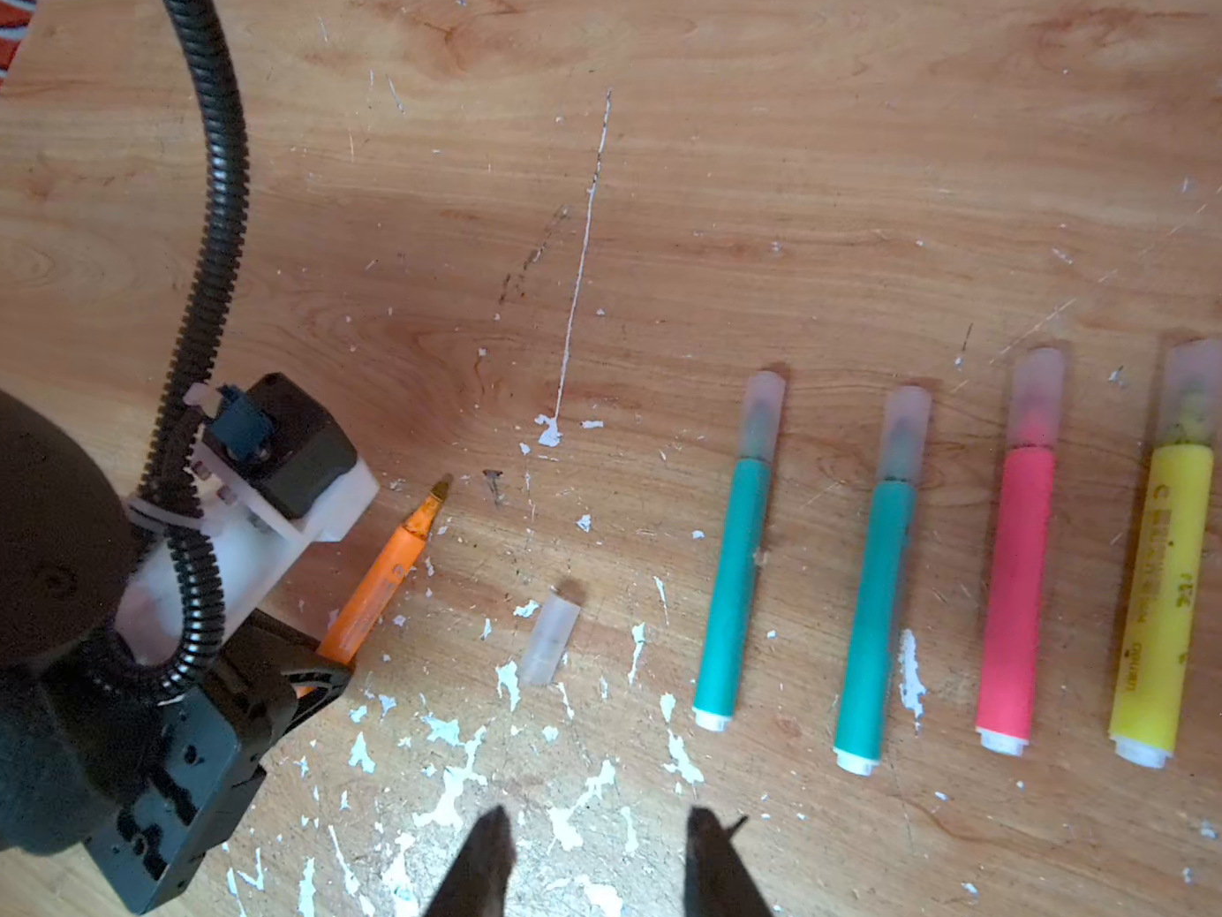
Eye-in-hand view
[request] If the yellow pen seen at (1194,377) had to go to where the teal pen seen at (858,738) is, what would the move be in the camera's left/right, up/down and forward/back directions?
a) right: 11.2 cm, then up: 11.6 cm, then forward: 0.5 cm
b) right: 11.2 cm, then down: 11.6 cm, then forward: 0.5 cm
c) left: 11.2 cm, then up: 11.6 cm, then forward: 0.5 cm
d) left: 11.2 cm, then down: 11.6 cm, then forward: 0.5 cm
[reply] d)
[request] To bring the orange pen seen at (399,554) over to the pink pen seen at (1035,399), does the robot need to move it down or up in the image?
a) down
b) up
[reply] b)
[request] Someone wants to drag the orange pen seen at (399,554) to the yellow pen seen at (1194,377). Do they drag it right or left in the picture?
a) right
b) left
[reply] a)
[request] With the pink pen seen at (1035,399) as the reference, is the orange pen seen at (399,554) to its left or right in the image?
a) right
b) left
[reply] b)
